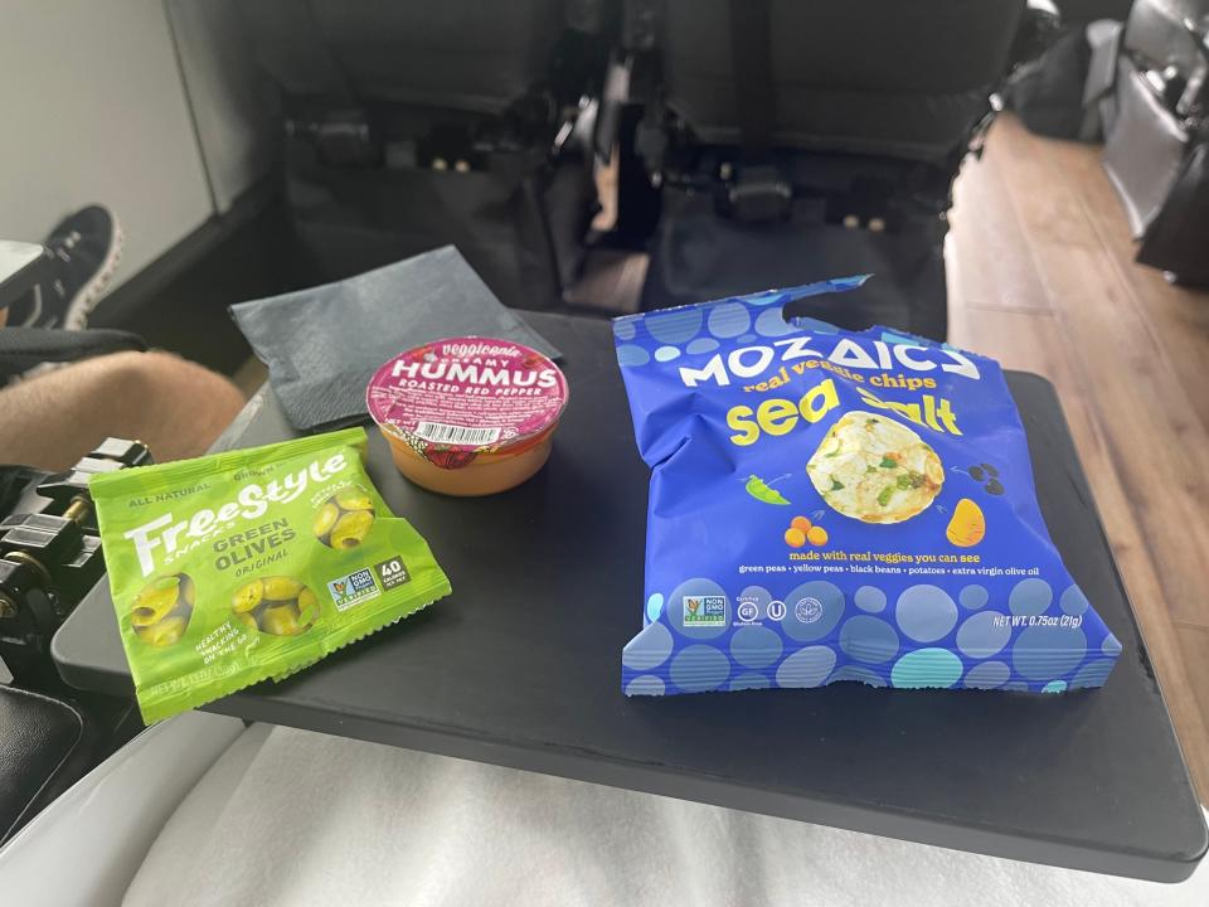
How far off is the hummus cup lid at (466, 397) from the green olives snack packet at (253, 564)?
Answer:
About 0.097 m
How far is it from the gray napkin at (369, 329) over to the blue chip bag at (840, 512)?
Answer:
About 0.228 m
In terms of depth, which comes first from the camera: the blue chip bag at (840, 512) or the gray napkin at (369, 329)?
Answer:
The blue chip bag
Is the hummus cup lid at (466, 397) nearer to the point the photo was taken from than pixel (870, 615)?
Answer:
Nope
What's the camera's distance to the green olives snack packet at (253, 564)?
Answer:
About 0.409 m
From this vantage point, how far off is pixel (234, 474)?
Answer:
About 0.438 m
